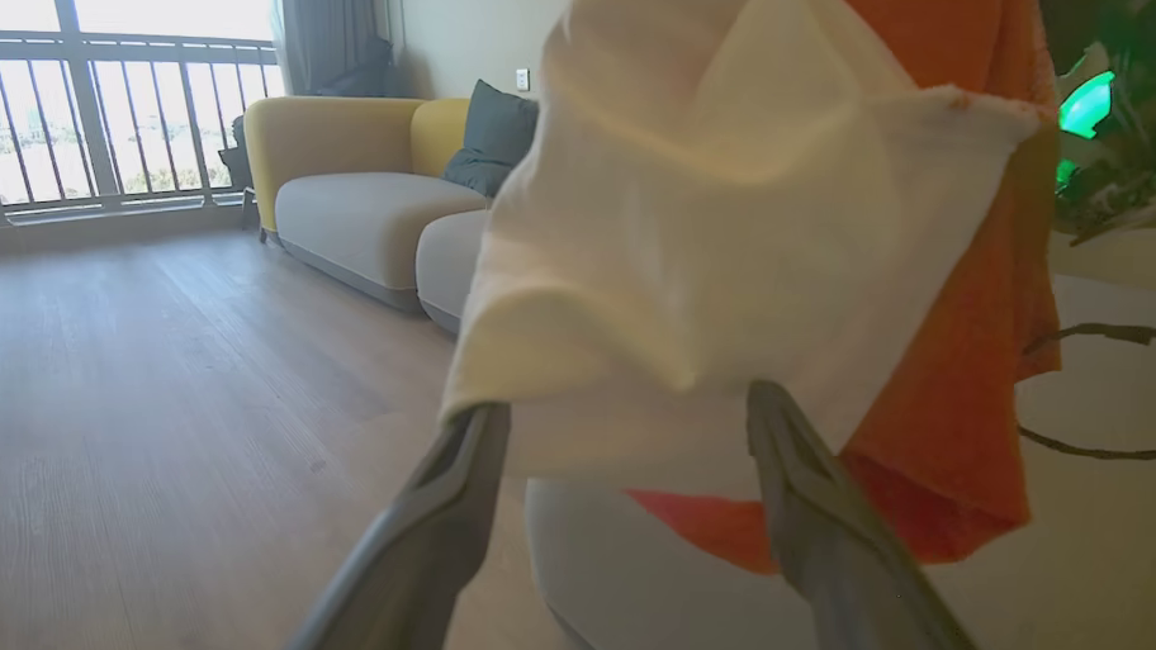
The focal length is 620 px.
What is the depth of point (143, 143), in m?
2.800
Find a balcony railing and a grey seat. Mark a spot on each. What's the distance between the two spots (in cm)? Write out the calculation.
Balcony railing: pixel (4, 124), depth: about 246.2 cm
Grey seat: pixel (353, 216), depth: about 187.4 cm
Offset in the image plane: about 185.6 cm
Depth offset = 246.2 - 187.4 = 58.8 cm
Distance = sqrt(offset in the image plane^2 + depth offset^2) = sqrt(185.6^2 + 58.8^2) = 194.7 cm
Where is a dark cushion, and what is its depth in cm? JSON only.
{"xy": [500, 131], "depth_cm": 198.7}
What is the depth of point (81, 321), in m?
1.779
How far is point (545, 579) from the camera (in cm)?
68.8
